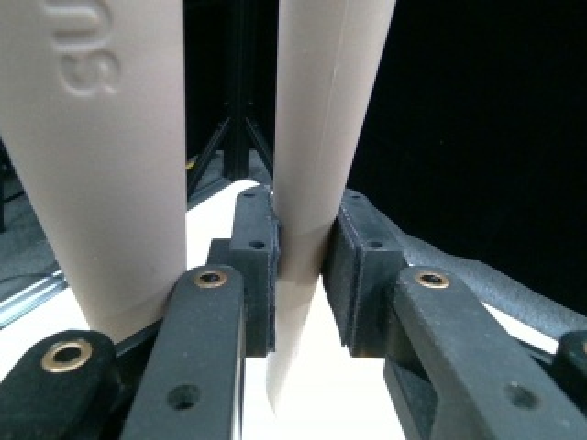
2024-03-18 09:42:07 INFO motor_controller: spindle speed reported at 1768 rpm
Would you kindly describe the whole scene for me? A black gripper is seen from close up, with a smooth beige object between its two padded fingers. Another, wider beige object with raised lettering stands to the left. Behind them are a white surface, a dark stand and a black background.
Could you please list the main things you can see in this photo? There are two smooth beige objects, a black gripper, a white surface, a dark stand and a dark backdrop.
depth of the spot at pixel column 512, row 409 50 millimetres
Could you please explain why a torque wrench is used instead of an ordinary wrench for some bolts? A torque wrench lets you tighten a bolt to a specific torque, which helps avoid leaving it too loose or too tight.
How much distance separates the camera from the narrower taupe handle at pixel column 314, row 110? 75 millimetres
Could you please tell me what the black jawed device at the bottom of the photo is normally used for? It is a gripper, normally used for grasping, holding and moving objects.
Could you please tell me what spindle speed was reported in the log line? 1768 rpm
